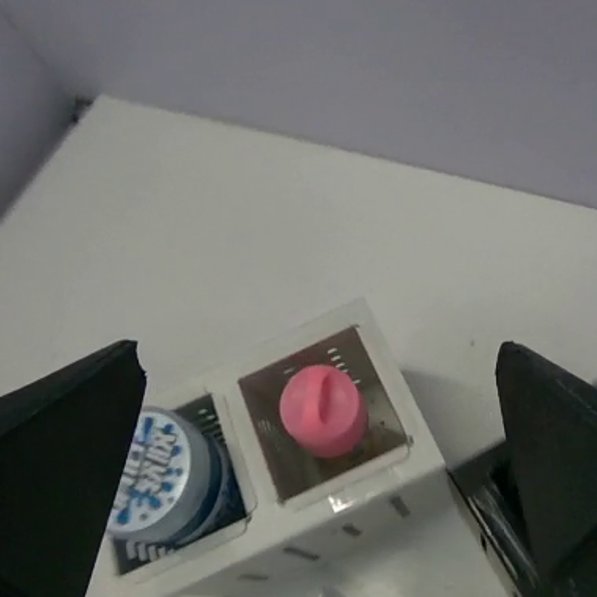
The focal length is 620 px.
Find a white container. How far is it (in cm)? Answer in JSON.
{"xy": [312, 508], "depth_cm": 31.0}
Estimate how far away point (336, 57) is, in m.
0.488
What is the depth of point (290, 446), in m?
0.328
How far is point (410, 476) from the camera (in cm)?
30.9
